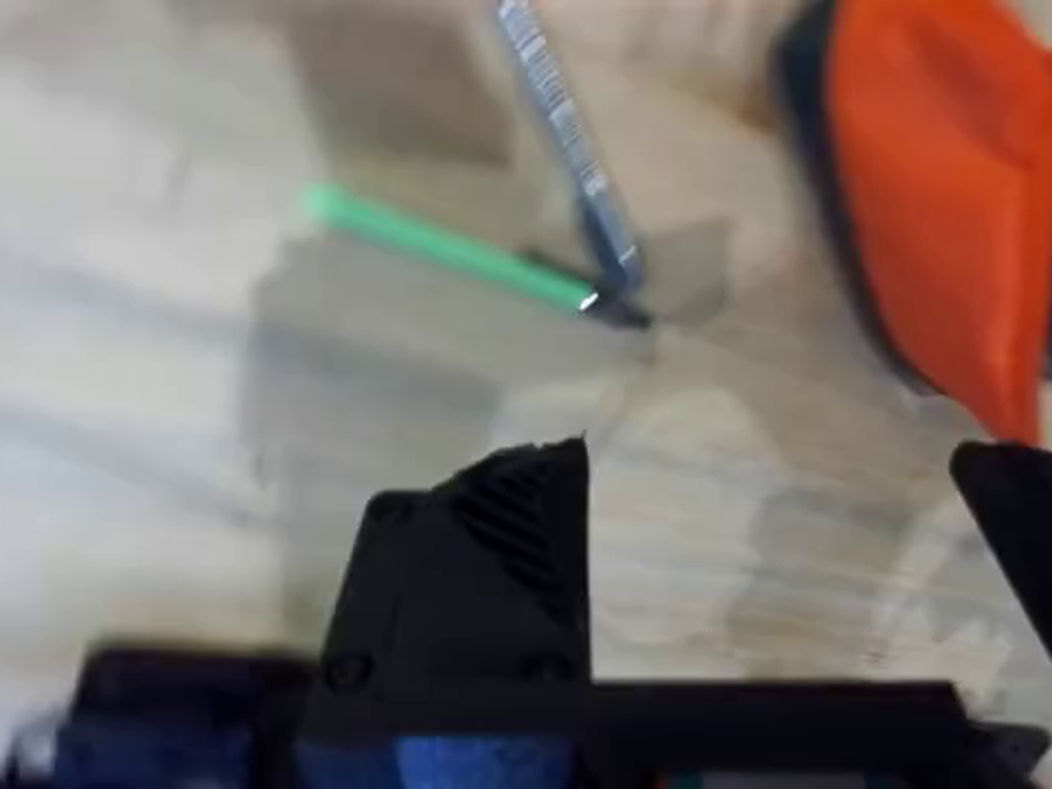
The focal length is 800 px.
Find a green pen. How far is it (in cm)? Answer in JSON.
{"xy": [338, 209], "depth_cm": 28.0}
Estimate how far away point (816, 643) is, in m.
0.492
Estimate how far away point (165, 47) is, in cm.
24.4
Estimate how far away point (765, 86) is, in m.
0.325
